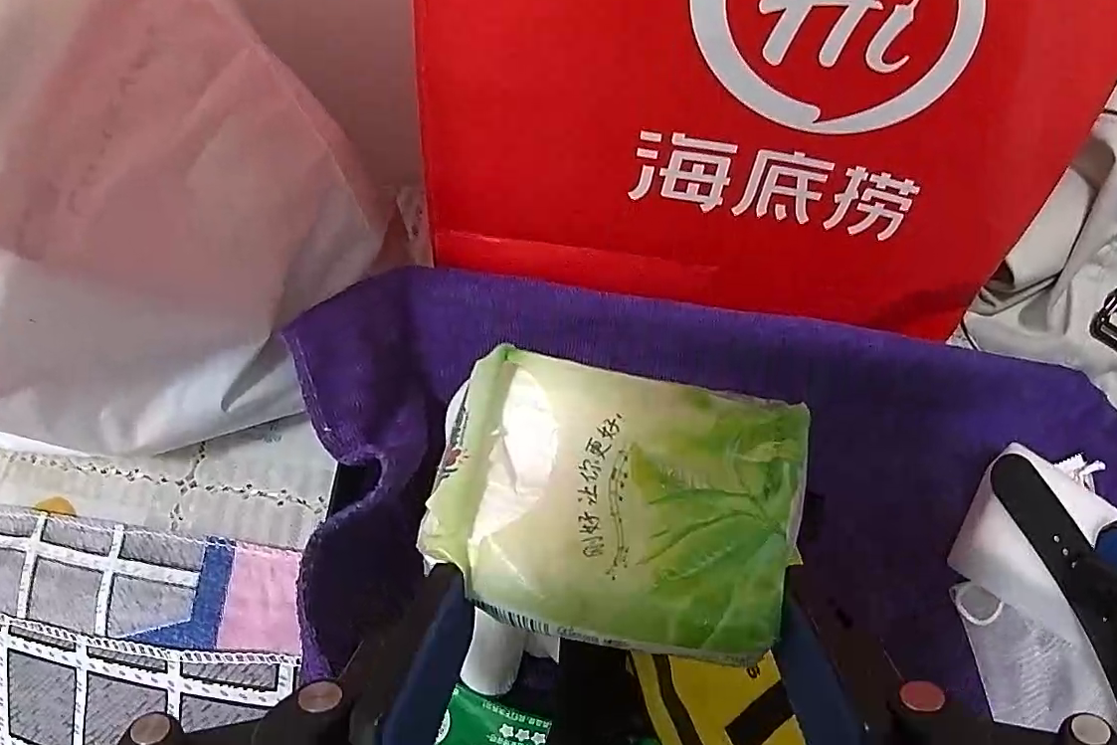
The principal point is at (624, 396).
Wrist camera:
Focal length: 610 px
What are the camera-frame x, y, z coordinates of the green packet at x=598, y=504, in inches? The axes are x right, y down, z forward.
(-0.1, 0.6, 4.5)
